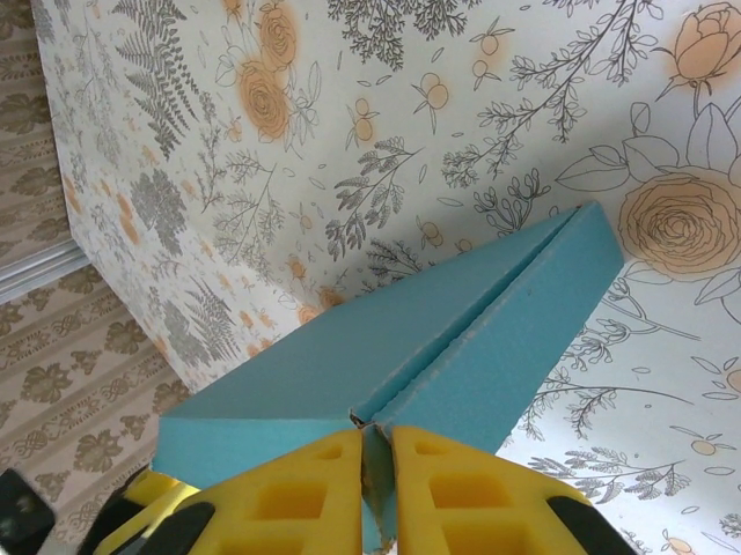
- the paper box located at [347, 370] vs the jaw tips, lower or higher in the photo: Higher.
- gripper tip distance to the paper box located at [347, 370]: 3.7 cm.
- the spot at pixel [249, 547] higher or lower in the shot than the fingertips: Lower.
